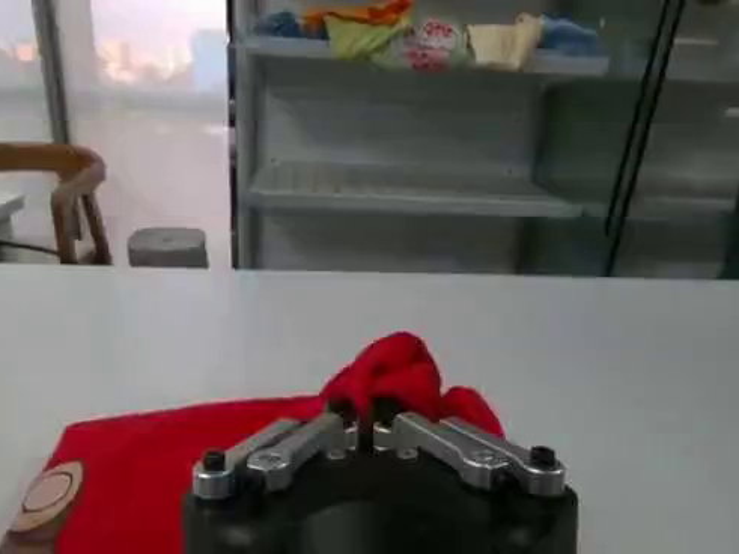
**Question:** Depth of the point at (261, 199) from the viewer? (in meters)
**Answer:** ~1.26m

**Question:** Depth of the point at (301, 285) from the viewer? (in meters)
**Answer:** ~0.58m

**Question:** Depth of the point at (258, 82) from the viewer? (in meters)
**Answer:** ~1.50m

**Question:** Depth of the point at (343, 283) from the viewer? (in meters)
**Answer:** ~0.59m

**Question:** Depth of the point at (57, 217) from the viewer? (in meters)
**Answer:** ~1.21m

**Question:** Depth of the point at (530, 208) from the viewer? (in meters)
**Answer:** ~1.37m

